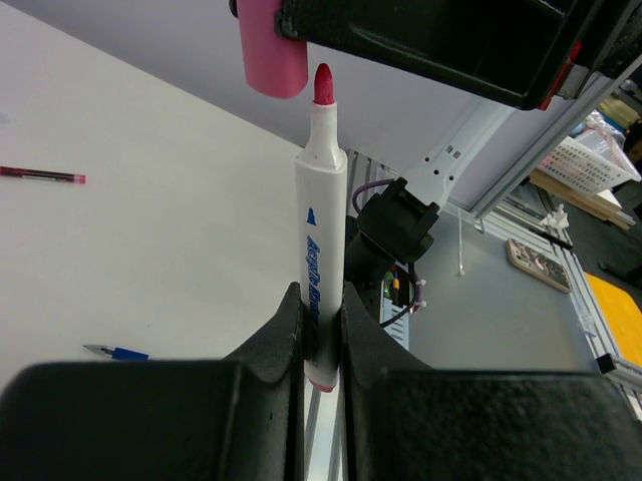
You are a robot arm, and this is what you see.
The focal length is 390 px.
From the camera's viewpoint, the farther of the point at [394, 323] and the point at [287, 305] is the point at [394, 323].
The range offset of the point at [609, 347] beyond the point at [56, 129] is 0.22 metres.
The camera is separated from the point at [472, 196] by 0.80 metres.
Taking depth into account, the point at [394, 323] and the point at [446, 210] are 0.34 metres apart.
The depth at the point at [550, 84] is 0.11 metres.
The segment joining the point at [287, 305] and the point at [550, 84] has a length of 0.10 metres.
Relative to the camera, the point at [446, 210] sits at a depth of 0.78 metres.
Going straight from the point at [472, 196] to the point at [56, 129] covers 0.71 metres.
